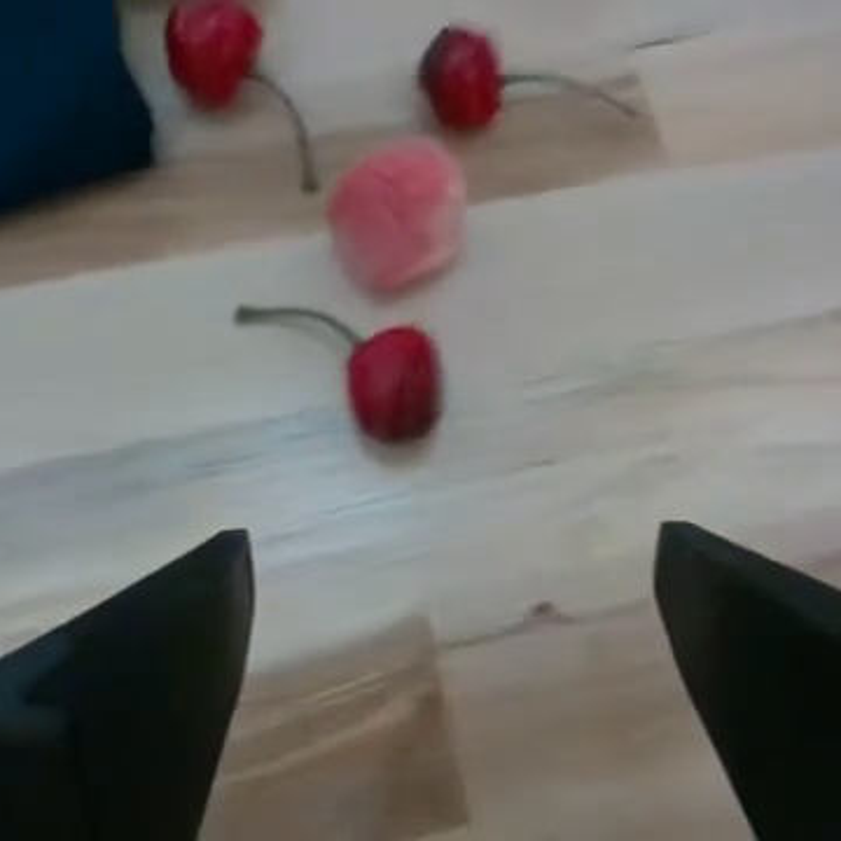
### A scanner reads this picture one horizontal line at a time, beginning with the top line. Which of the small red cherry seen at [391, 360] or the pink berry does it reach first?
the pink berry

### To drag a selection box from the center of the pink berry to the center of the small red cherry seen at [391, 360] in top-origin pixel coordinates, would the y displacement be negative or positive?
positive

